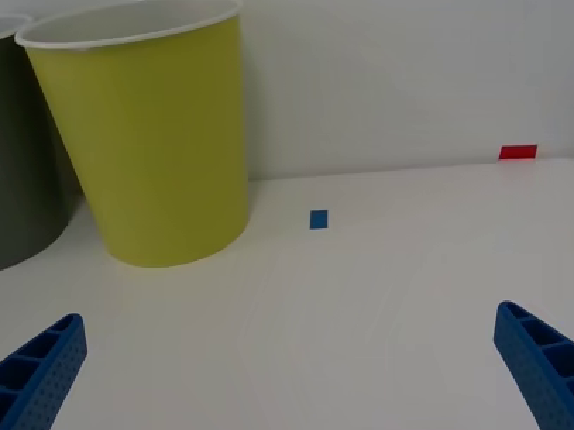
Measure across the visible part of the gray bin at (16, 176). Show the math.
Actual size ≈ 26.2 cm
Opposite edges: (16, 16), (16, 264)
Size in pixels = 264 − 16 = 248 px
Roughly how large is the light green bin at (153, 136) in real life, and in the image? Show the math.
Actual size ≈ 28.5 cm
Opposite edges: (123, 4), (173, 266)
Size in pixels = √((173 − 123)² + (266 − 4)²) = 267 px
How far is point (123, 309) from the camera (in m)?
0.490
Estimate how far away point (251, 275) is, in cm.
51.8
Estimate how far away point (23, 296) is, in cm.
52.2
